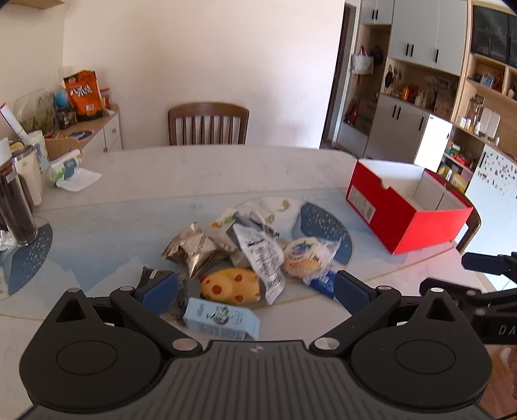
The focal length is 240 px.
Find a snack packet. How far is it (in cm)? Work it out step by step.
Pixel: (264, 254)
Opposite edges: (251, 227), (282, 291)
Span in pixels = sqrt((282 - 251)^2 + (291 - 227)^2) = 71 px
True span ≈ 10.0 cm
Depth = focal length * true span / span in pixels = 240 * 10.0 / 71 = 33.8 cm
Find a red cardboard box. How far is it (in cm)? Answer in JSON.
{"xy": [404, 202], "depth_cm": 38.2}
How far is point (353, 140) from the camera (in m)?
2.858
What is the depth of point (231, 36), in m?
1.023
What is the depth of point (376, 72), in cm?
240.5
